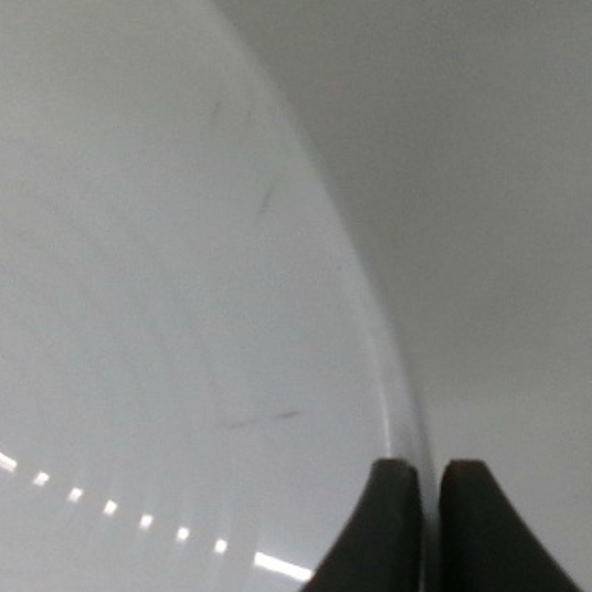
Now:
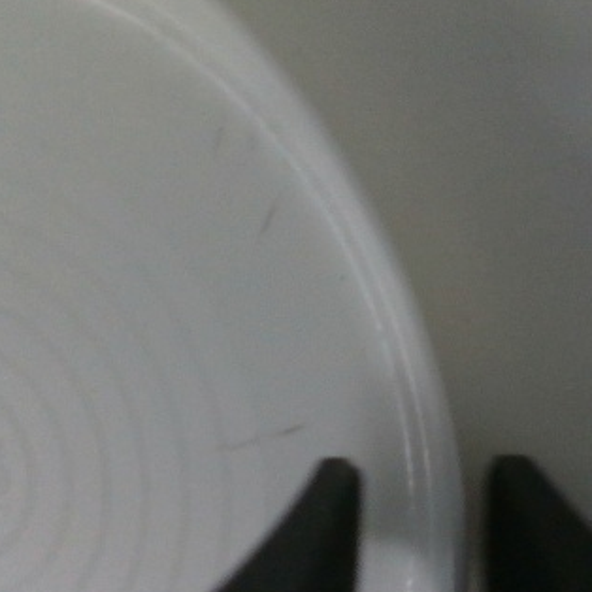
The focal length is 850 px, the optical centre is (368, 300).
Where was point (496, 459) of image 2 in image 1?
on the gripper
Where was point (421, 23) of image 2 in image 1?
out of view
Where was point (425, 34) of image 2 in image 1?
out of view
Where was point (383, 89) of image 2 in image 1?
out of view
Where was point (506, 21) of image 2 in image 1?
out of view
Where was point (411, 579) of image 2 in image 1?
out of view
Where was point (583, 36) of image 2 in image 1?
out of view
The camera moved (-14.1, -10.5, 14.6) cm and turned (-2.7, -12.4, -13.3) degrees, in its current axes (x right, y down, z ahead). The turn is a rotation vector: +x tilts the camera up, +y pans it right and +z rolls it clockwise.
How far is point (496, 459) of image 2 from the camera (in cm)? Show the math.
Match in image 1: it moves with the camera, so can't triangulate
Depth ~ 12.0 cm
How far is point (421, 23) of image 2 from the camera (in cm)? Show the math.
Match in image 1: out of view, so can't triangulate
Depth ~ 12.0 cm
